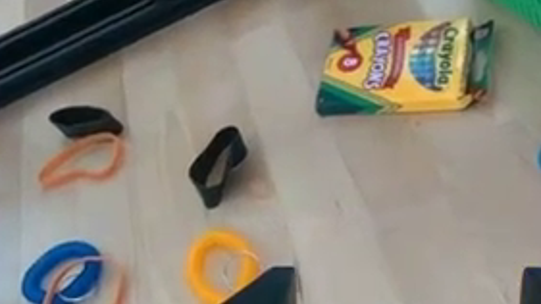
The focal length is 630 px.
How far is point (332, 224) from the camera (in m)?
0.37
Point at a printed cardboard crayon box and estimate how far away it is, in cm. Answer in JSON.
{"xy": [405, 66], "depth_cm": 41.0}
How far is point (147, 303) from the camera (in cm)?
38.1
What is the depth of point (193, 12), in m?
0.53
